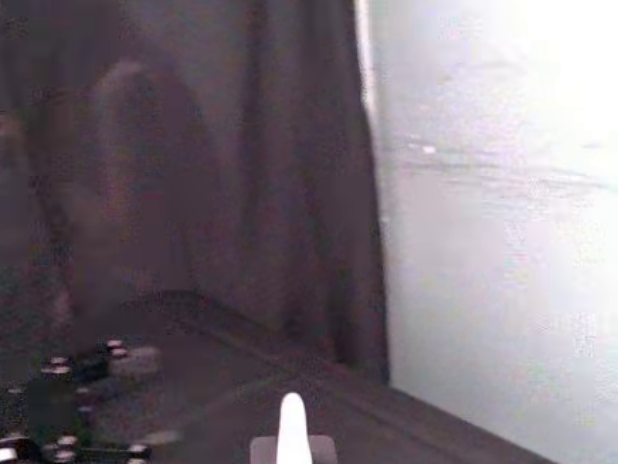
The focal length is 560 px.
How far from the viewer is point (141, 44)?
2.502ft

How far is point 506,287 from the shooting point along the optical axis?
0.790 metres

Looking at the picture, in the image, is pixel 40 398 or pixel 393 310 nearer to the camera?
pixel 40 398

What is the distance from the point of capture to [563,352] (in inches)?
29.64

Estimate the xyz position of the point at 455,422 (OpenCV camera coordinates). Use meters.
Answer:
(0.124, 0.162, 0.484)

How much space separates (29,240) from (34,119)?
0.168 m

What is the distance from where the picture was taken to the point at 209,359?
645mm

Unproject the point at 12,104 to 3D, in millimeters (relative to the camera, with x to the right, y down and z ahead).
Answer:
(-388, -167, 696)

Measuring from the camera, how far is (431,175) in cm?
83.7

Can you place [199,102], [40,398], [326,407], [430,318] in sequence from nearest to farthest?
[40,398]
[326,407]
[199,102]
[430,318]

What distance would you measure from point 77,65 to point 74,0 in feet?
0.269

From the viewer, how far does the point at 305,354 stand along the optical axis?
63.1 cm

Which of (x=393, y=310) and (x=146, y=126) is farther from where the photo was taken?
(x=393, y=310)

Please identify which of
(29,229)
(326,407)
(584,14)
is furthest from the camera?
(29,229)

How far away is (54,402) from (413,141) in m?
0.641

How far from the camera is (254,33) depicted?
81.6 cm

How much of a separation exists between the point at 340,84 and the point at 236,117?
0.164 metres

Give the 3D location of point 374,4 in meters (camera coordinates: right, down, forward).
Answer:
(0.095, -0.333, 0.839)

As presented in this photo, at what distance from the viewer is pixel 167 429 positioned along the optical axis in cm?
51.6

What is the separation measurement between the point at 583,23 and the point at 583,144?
0.131m

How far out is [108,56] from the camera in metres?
0.746

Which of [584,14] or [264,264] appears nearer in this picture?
[584,14]

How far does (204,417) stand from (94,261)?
0.382 m
